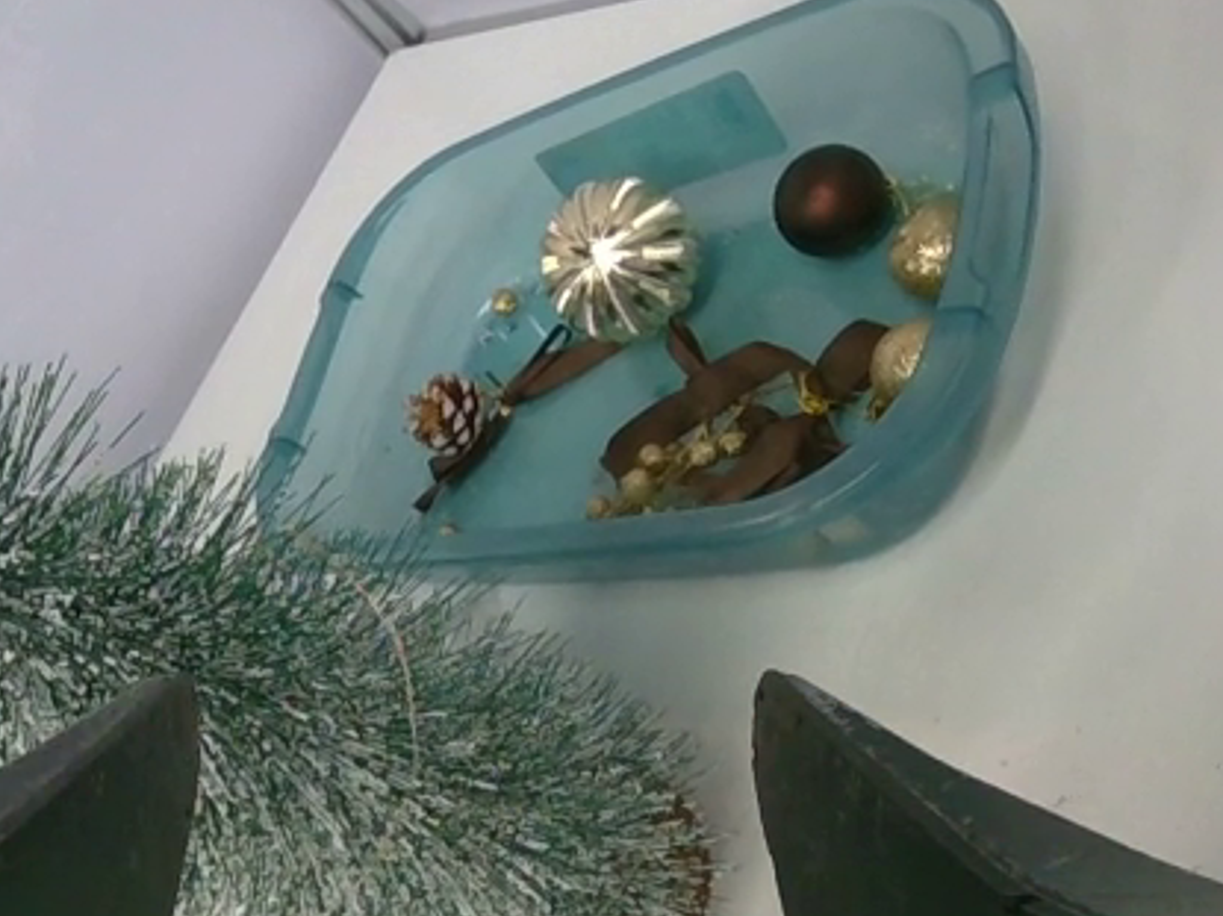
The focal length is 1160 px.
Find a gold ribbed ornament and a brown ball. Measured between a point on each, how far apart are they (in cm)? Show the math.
Gold ribbed ornament: pixel (617, 251), depth ~ 51.8 cm
Brown ball: pixel (829, 198), depth ~ 48.1 cm
Offset in the image plane ~ 8.6 cm
Depth offset = 51.8 - 48.1 = 3.7 cm
Distance = sqrt(offset in the image plane**2 + depth offset**2) = sqrt(8.6**2 + 3.7**2) = 9.4 cm
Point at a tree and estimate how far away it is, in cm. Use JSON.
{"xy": [266, 708], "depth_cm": 25.8}
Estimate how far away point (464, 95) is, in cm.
81.7
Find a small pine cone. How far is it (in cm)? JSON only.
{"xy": [455, 416], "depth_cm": 59.9}
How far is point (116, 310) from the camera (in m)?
0.873
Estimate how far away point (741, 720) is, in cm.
44.5
